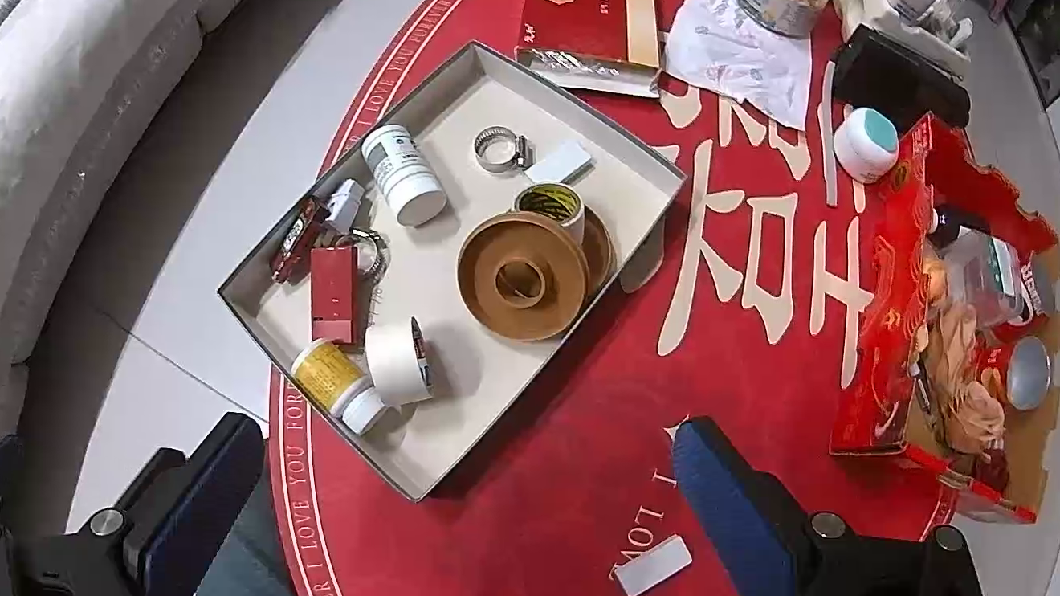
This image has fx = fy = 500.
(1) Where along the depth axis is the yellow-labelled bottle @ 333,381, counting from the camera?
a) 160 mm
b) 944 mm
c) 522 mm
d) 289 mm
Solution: d)
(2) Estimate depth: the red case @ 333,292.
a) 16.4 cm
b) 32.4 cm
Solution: b)
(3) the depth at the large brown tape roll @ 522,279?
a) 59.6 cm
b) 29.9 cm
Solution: b)
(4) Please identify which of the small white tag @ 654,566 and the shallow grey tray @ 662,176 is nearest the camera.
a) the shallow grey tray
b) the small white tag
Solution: b)
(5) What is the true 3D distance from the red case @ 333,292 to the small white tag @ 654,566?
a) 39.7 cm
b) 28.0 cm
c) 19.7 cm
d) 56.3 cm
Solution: b)
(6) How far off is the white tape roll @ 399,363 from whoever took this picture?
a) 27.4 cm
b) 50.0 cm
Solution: a)
